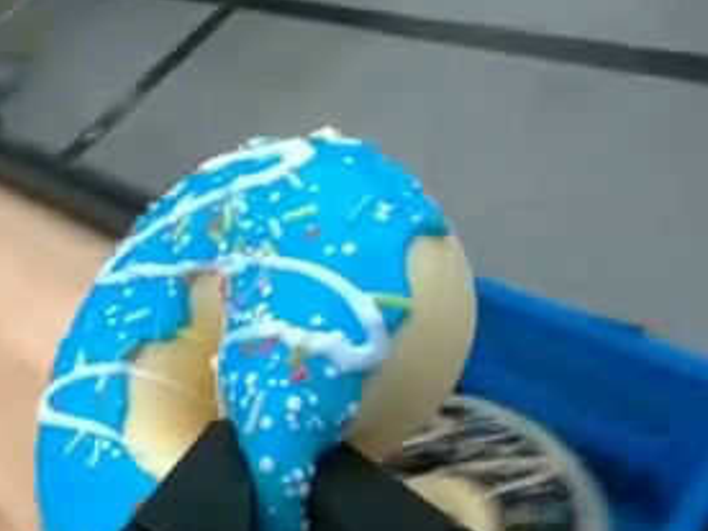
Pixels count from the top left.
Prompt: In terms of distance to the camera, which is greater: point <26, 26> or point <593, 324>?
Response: Point <26, 26>.

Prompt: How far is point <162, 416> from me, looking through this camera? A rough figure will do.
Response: Approx. 107 millimetres.

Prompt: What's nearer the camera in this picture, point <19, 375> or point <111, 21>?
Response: Point <19, 375>.

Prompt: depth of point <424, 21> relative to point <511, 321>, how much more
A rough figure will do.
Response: Approx. 1701 millimetres.

